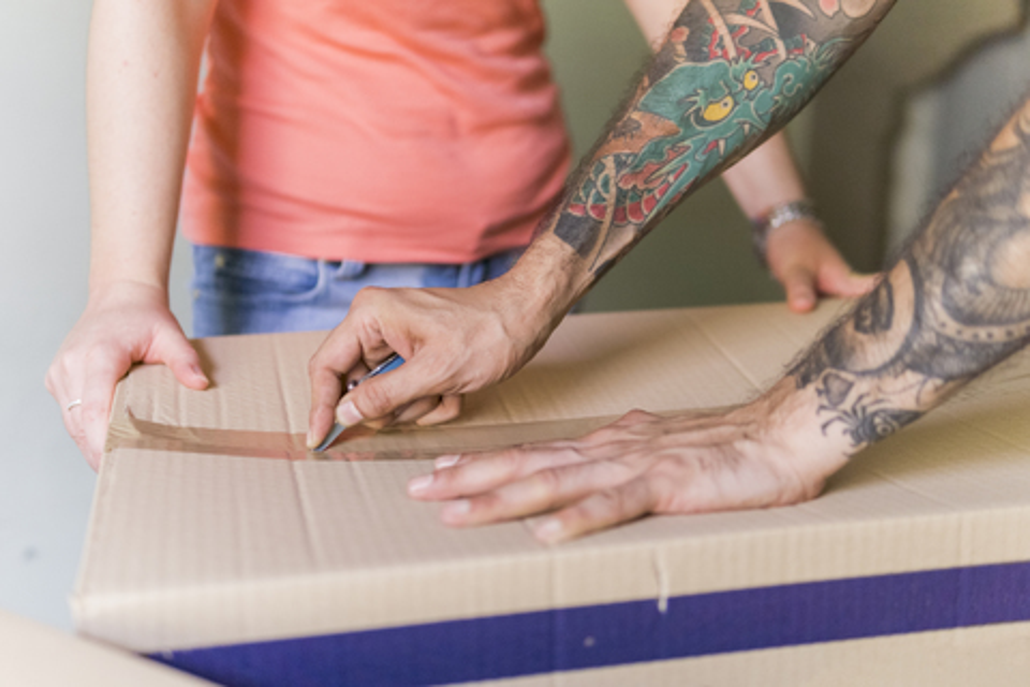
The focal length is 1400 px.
which one closer to camera, the blue jeans or the box cutter?
=> the box cutter
How far is the silver bracelet from where the picture was taken?
=> 1.292 metres
Calculate the distance from the box cutter seen at (350, 387) to the blue jeans seen at (305, 288).
=> 0.227 metres
